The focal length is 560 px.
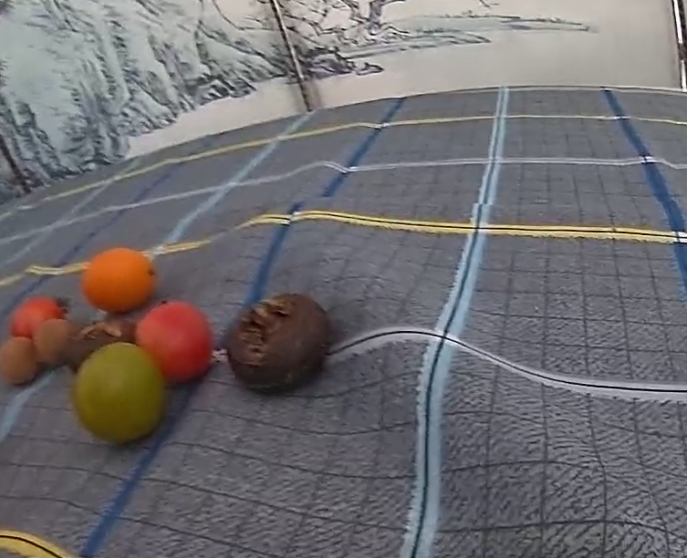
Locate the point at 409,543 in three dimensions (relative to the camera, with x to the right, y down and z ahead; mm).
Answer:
(19, 70, 139)

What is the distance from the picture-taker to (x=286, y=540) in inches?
5.78

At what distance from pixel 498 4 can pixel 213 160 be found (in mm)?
397

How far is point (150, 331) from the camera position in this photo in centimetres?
21.9

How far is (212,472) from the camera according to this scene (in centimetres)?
17.5

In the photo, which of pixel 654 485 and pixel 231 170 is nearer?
pixel 654 485

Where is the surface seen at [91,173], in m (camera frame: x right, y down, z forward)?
(-0.321, -0.154, 0.685)

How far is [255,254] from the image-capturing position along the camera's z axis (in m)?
0.311

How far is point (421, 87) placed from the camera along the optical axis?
693 mm

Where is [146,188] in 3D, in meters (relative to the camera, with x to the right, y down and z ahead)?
(-0.184, -0.094, 0.518)

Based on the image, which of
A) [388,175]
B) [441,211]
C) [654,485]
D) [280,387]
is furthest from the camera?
[388,175]

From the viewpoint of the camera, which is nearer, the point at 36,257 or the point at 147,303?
the point at 147,303

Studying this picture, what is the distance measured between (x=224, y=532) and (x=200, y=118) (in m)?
0.711

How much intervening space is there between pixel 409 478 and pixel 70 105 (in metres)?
0.812

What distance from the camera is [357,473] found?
16.5 centimetres

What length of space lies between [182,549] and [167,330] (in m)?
0.094

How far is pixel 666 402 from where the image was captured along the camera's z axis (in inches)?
6.37

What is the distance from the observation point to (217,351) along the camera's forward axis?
238 millimetres

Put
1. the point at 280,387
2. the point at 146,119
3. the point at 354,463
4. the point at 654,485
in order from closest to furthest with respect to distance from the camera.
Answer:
the point at 654,485 < the point at 354,463 < the point at 280,387 < the point at 146,119

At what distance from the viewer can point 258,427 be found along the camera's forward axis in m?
0.191

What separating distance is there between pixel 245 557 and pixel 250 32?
0.699 m

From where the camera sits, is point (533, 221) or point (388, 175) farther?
point (388, 175)

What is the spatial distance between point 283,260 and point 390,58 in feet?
1.599
